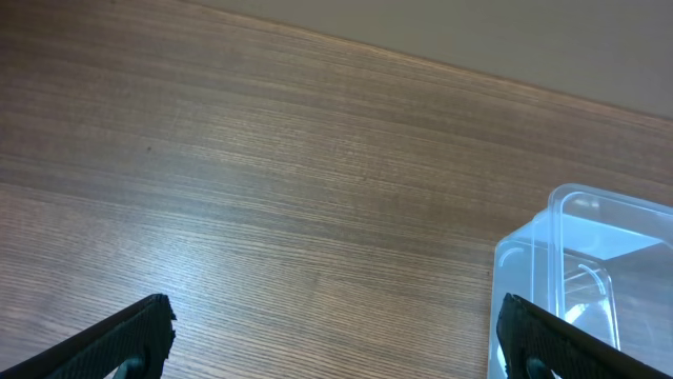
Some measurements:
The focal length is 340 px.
**please estimate depth for the surface at (x=654, y=257)
In inches, please. Answer in JSON.**
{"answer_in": 11.2}

**Could you estimate how far the surface at (x=55, y=260) is from the camera in inches? Answer in JSON.**
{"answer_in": 11.1}

**Checking: how far is the surface at (x=531, y=317) from my camera right now in inches? Answer in JSON.**
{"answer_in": 3.1}

**How far does the camera sit from the surface at (x=248, y=285) in inches? Answer in JSON.**
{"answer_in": 11.4}

